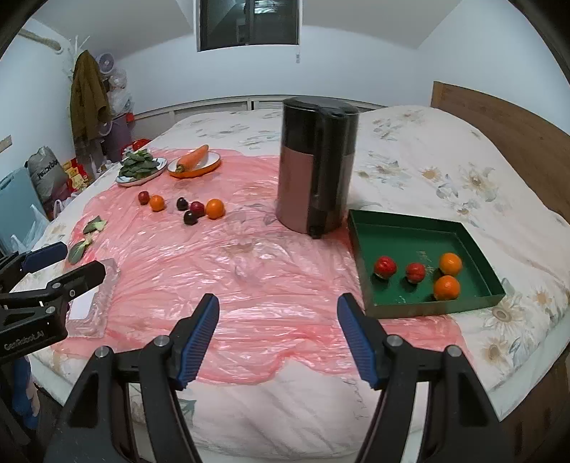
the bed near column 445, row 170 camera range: 61.0 cm
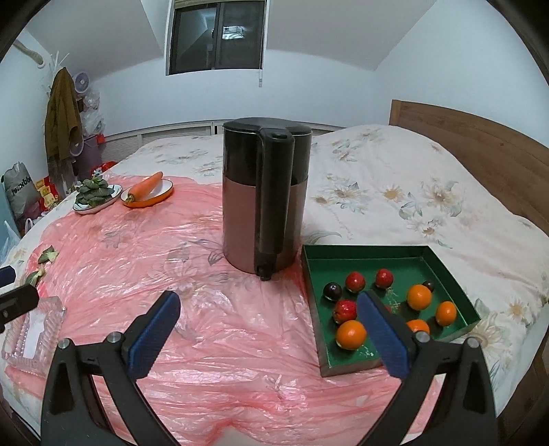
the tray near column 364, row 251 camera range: 37.1 cm
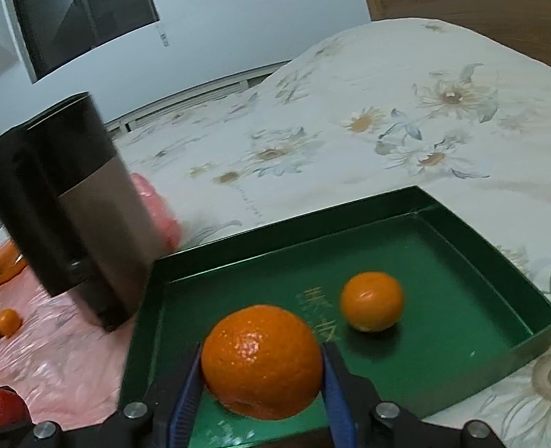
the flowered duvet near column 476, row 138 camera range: 42.2 cm
